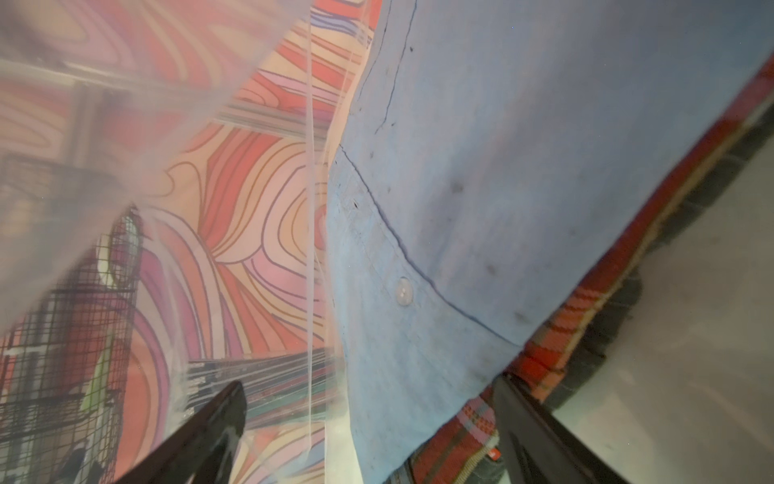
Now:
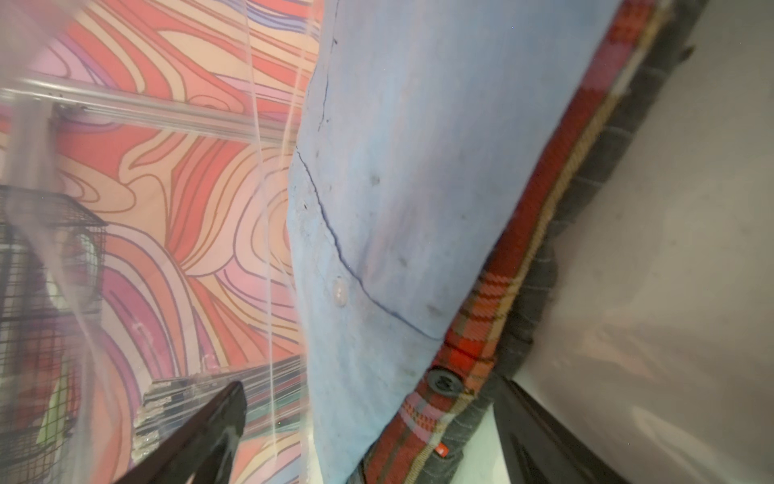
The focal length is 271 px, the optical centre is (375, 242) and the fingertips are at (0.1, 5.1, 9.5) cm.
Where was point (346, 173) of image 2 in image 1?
[417, 178]
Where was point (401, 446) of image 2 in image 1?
[455, 445]
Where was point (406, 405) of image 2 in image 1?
[465, 407]
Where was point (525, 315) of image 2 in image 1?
[601, 329]
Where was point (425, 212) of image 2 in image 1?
[524, 224]
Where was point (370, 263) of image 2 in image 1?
[446, 267]
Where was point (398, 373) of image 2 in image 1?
[468, 376]
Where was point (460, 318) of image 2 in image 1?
[542, 327]
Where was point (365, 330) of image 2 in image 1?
[435, 331]
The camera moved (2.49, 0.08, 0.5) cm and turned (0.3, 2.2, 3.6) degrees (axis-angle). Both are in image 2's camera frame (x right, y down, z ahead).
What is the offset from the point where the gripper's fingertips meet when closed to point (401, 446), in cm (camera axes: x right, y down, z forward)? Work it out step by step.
Match in image 1: (455, 445)
Lens distortion: small
Without the rotation = (455, 445) rotated by (-0.3, -2.2, -3.6) degrees = (457, 440)
Disparity in x = 457 - 401 = 56 px
Pixels from centre = 457 - 375 = 82 px
Depth = (focal length · move right - pixels from centre · move ahead) / disparity = (271 · 2.49 - 82 · 0.5) / 56 = (674.79 - 41) / 56 = 633.79 / 56 = 11.3 cm
Right of the camera ≈ 1.1 cm
Down from the camera ≈ 7.9 cm
Offset = (right, down, depth) - fingertips = (1.1, 7.9, 11.3) - (0.1, 5.1, 9.5) = (1.0, 2.8, 1.8) cm
If I closed now, would that point be between the fingertips? no
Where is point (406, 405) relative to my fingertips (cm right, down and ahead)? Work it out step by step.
Match in image 1: (465, 407)
Lens distortion: small
Without the rotation = (465, 407) rotated by (-0.3, -2.2, -3.6) degrees = (464, 401)
Disparity in x = 464 - 406 = 58 px
Pixels from centre = 464 - 375 = 89 px
Depth = (focal length · move right - pixels from centre · move ahead) / disparity = (271 · 2.49 - 89 · 0.5) / 58 = (674.79 - 44.5) / 58 = 630.29 / 58 = 10.9 cm
Right of the camera ≈ 1.2 cm
Down from the camera ≈ 6.1 cm
Offset = (right, down, depth) - fingertips = (1.2, 6.1, 10.9) - (0.1, 5.1, 9.5) = (1.1, 1.0, 1.4) cm
If I closed now, would that point be between the fingertips? maybe
